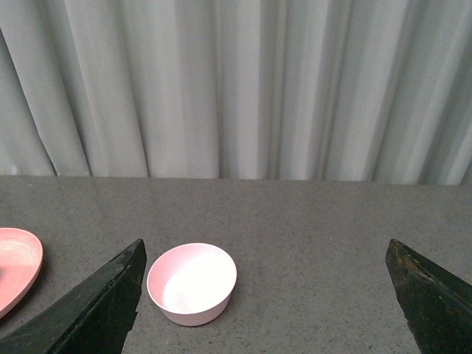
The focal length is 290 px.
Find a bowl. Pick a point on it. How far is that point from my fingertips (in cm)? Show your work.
Where the fingertips would meet: pixel (259, 246), depth: about 10.0 cm
Bowl: pixel (192, 278), depth: about 44.8 cm
Ahead = object depth - fingertip depth = 44.8 - 10.0 = 34.8 cm
Right of the fingertips: about -7.4 cm
Down from the fingertips: about 12.7 cm
Total distance = sqrt(ahead^2 + right^2 + down^2) = sqrt(34.8^2 + (-7.4)^2 + 12.7^2) = 37.8 cm
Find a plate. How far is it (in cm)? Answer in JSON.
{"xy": [20, 247], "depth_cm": 49.7}
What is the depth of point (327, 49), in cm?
57.8
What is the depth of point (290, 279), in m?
0.450
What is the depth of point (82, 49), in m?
0.550
